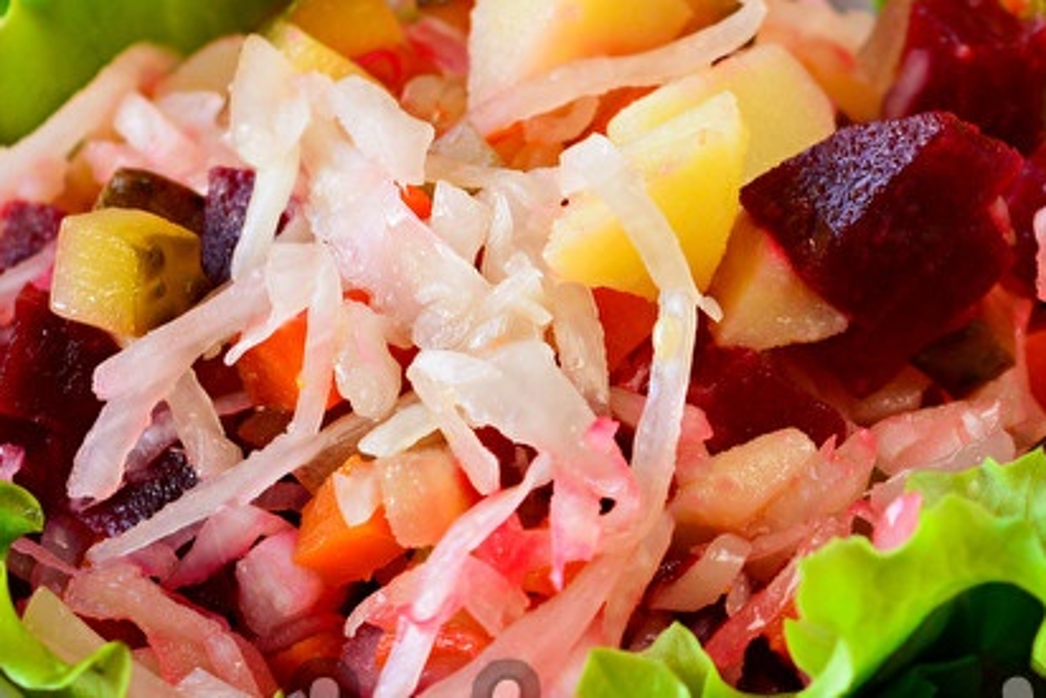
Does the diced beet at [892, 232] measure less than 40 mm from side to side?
Yes.

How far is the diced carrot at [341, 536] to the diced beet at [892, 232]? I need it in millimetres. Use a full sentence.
The real-world distance between the diced carrot at [341, 536] and the diced beet at [892, 232] is approximately 46 mm.

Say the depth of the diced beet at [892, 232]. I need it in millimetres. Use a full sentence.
The image puts the diced beet at [892, 232] at a depth of 241 mm.

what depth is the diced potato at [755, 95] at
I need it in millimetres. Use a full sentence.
The diced potato at [755, 95] is at a depth of 252 mm.

